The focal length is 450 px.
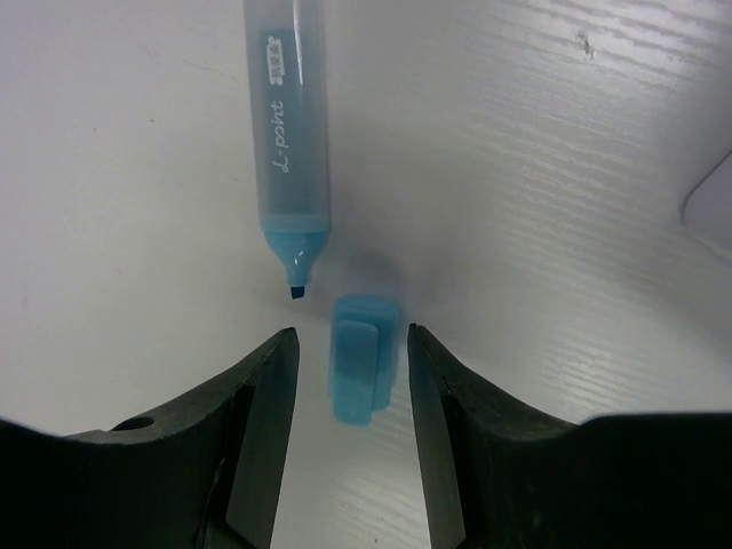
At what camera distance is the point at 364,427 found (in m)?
0.185

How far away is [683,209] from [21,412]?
31.4 cm

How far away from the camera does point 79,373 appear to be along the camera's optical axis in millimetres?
219

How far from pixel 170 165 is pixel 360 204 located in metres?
0.075

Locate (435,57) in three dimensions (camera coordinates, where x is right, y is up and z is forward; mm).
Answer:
(20, 65, 133)

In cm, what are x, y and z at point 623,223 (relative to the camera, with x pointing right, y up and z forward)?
(7.7, 1.6, 13.5)

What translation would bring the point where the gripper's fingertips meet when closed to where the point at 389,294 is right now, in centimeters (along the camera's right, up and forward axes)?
(1.3, 1.3, 1.3)

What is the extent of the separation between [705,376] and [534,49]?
11.5 centimetres

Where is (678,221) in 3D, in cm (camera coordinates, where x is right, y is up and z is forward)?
(9.1, 1.7, 13.1)

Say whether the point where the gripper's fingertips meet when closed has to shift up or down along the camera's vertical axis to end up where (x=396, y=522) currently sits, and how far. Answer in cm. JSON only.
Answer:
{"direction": "down", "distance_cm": 8.8}

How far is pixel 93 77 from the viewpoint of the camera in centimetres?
16.5

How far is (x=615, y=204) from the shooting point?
134 millimetres

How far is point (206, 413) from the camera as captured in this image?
3.10 inches

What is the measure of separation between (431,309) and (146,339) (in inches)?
5.04

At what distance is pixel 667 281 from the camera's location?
13.7cm

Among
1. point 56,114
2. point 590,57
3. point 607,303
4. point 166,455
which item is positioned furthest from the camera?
point 56,114

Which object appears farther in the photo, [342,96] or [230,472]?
[342,96]

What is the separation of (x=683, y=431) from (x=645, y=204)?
119 mm

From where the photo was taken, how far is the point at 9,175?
190mm

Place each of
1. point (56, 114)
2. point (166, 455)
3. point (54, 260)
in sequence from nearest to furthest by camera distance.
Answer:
point (166, 455), point (56, 114), point (54, 260)

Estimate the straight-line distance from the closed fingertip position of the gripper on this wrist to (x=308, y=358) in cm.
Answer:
3.9

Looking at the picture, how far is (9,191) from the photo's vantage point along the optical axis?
0.633 feet

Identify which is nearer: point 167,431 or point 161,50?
point 167,431

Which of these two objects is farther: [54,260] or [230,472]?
[54,260]

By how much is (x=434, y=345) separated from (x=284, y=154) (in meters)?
0.075

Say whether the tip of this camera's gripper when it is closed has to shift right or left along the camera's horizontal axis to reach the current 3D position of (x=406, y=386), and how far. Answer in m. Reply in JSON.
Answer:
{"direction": "right", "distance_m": 0.020}

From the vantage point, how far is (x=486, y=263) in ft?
0.491
